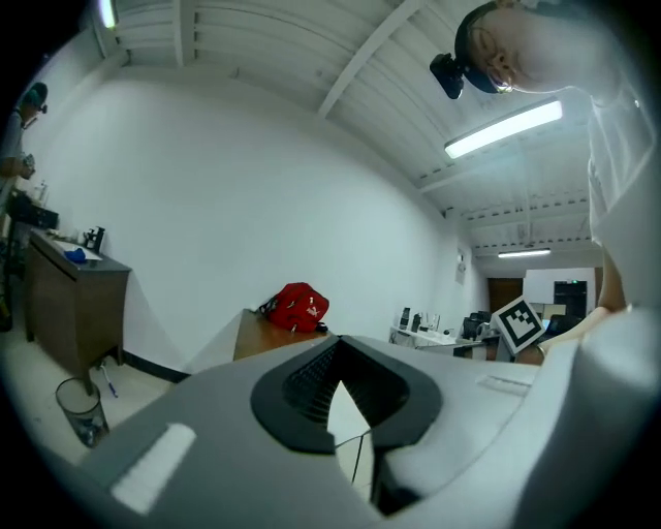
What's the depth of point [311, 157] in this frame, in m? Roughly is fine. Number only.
1.23
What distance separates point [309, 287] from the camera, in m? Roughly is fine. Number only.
1.05
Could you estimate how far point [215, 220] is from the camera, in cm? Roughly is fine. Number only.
89
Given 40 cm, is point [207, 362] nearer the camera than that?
No.
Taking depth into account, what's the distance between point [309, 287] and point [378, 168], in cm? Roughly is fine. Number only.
158
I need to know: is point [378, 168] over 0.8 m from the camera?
Yes.
